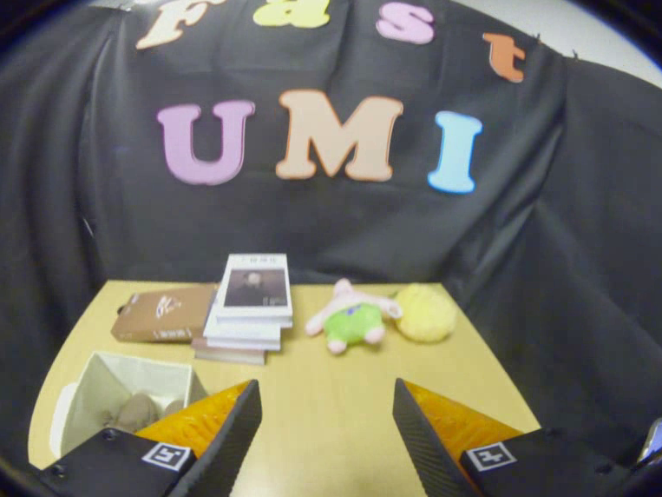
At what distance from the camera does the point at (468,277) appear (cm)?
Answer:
98.1 cm
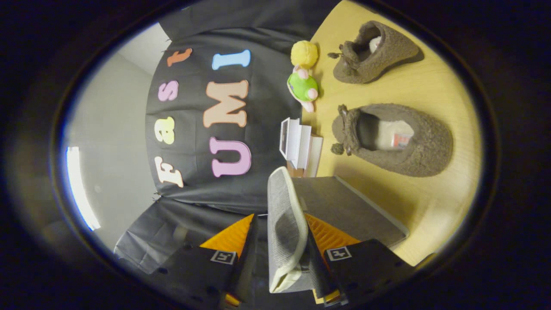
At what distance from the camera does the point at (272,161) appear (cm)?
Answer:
96.1 cm
